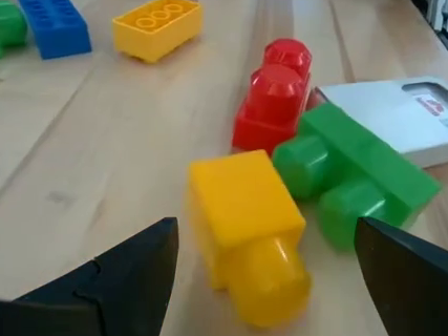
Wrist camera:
Suppose a toss meant for the green brick @ (355, 176) hit the red brick @ (270, 92) instead. Did it go wide to the left or right of the target, as seen by the camera?
left
Should the camera pan right to bring the white card box @ (407, 119) to the centre of the shot?
yes
If a laser pointer held at the green brick @ (355, 176) put its dot on the yellow brick @ (244, 234), in which direction across the image was it shining, right or left?
left
